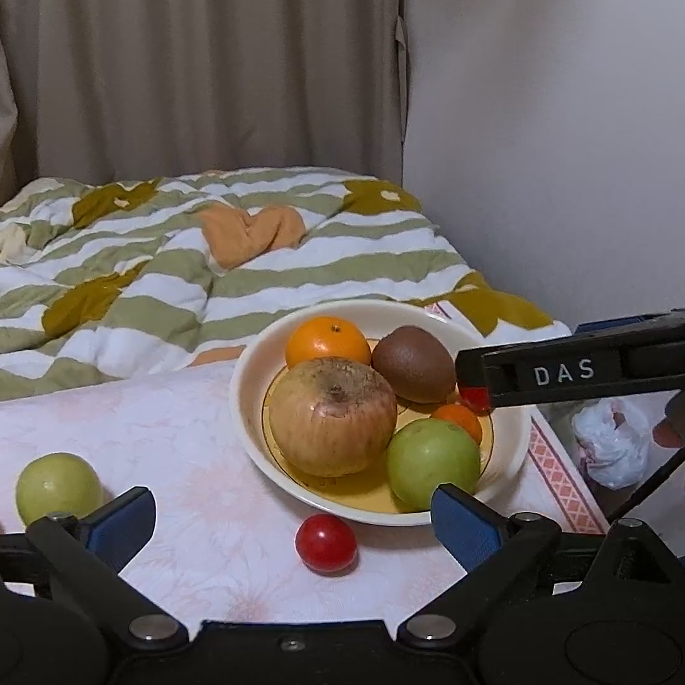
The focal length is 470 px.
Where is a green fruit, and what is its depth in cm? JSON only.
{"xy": [433, 462], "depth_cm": 23.8}
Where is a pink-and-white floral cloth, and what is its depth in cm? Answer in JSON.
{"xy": [180, 426], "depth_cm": 32.3}
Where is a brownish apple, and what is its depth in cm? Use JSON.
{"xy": [333, 416], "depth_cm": 24.4}
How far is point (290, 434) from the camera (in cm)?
25.3
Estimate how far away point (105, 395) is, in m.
0.346
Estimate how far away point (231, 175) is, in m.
1.162
